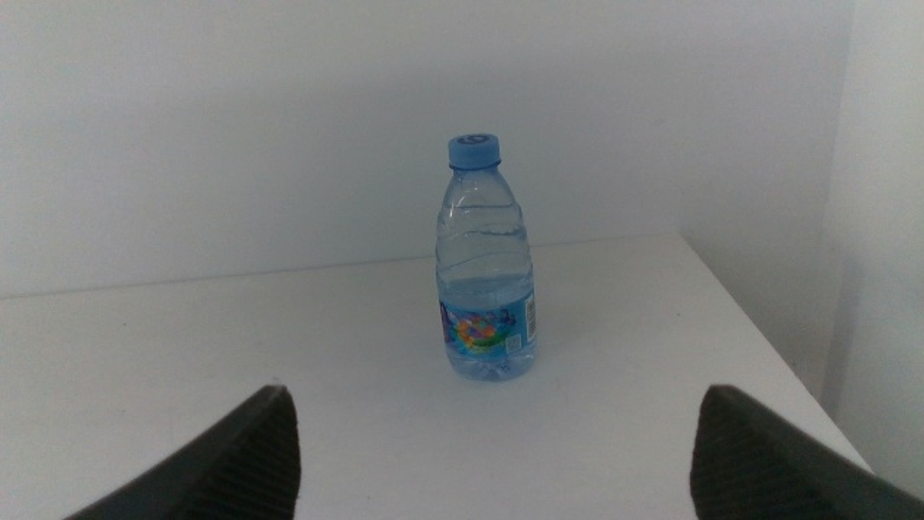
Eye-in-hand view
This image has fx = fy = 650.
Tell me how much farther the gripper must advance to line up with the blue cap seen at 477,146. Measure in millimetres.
Looks like 293 mm.
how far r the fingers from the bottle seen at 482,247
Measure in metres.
I estimate 0.293 m.
